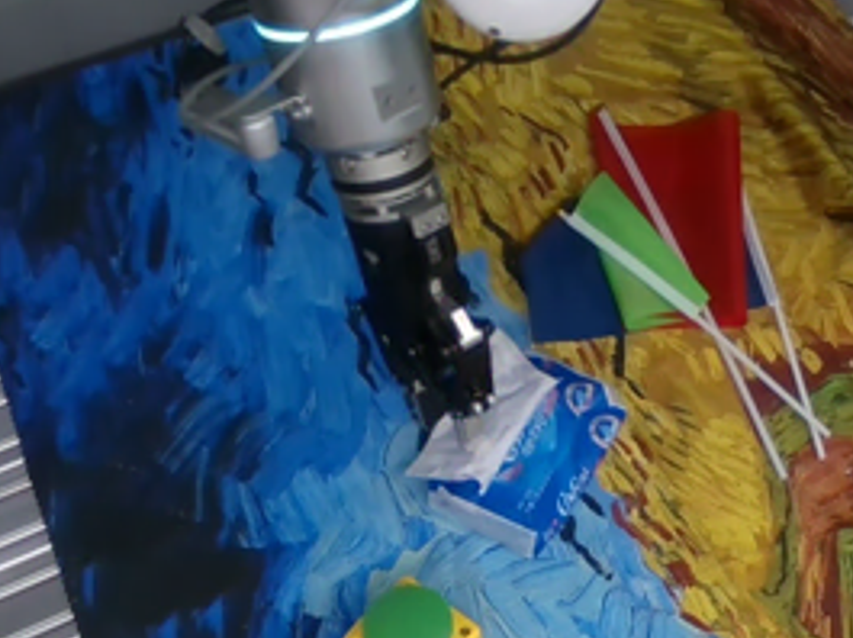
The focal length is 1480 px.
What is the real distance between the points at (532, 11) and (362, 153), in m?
0.187
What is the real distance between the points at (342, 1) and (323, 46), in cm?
3.5
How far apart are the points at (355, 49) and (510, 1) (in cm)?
14.8
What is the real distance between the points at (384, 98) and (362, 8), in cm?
5.6
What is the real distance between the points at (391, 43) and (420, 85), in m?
0.033
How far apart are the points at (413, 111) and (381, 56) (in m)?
0.040
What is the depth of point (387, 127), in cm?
90.9
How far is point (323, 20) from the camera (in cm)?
86.3
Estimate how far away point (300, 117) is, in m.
0.914
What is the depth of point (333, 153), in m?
0.919
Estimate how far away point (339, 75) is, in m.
0.888
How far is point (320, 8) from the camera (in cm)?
85.8
